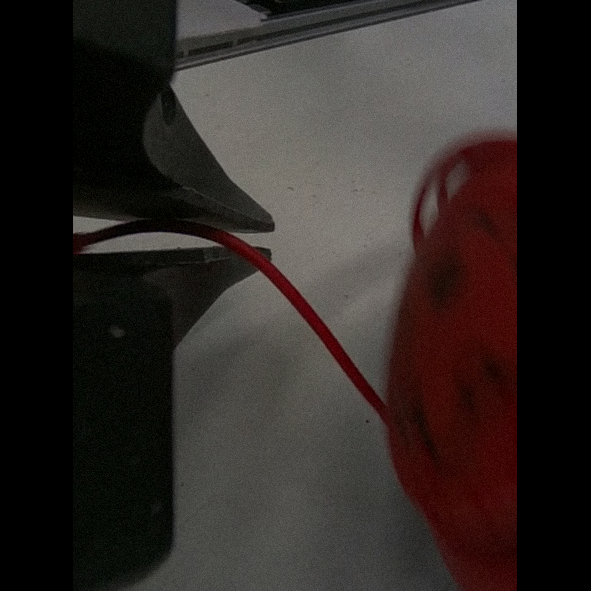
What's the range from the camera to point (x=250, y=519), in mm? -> 133 millimetres
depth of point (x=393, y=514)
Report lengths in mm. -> 139 millimetres
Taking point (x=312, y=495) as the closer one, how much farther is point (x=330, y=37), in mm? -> 259 millimetres
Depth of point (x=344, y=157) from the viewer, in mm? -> 267 millimetres
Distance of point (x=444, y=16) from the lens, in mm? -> 499 millimetres
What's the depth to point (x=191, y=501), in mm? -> 135 millimetres
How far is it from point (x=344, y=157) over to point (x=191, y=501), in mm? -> 192 millimetres
